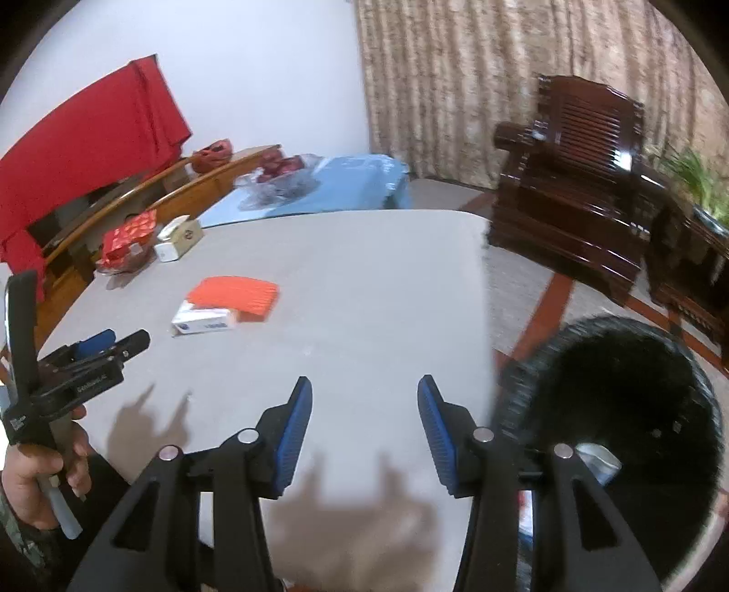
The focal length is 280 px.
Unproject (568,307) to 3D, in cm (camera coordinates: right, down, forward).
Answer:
(84.0, -0.9, 93.1)

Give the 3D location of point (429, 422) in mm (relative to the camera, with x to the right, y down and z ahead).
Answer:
(24, 41, 94)

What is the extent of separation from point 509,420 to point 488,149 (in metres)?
2.16

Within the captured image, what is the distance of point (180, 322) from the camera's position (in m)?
0.35

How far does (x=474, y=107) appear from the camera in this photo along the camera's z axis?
5.103 ft

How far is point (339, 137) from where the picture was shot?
82.86 inches

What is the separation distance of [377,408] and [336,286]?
0.20 metres

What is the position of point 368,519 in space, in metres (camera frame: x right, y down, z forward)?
(0.003, 0.168, 0.178)

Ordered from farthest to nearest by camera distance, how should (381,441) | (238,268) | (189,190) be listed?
(189,190) > (238,268) > (381,441)

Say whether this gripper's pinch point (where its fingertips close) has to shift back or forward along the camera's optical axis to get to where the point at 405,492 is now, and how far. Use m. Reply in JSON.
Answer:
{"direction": "forward", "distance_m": 0.063}

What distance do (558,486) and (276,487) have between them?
0.247 feet

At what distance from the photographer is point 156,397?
29.1 centimetres

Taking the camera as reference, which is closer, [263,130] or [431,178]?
[263,130]

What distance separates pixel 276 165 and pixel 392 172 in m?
0.47

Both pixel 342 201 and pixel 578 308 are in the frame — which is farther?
pixel 578 308

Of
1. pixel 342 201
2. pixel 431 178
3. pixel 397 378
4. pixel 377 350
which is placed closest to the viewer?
pixel 397 378

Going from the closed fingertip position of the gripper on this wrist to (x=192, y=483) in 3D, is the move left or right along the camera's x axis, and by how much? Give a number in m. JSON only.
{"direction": "left", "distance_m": 0.051}

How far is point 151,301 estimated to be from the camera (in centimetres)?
47.3

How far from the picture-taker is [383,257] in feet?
1.44

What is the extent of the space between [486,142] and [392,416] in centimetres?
216.9

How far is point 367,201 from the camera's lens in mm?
736

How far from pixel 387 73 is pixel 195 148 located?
1681 millimetres

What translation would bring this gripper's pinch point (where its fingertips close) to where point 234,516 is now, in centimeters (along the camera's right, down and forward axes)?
(-3.0, 1.0, -8.4)

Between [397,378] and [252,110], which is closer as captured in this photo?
[397,378]

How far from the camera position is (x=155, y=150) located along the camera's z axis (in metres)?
0.89

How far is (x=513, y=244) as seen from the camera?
4.076ft

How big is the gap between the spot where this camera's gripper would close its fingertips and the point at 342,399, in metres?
0.15
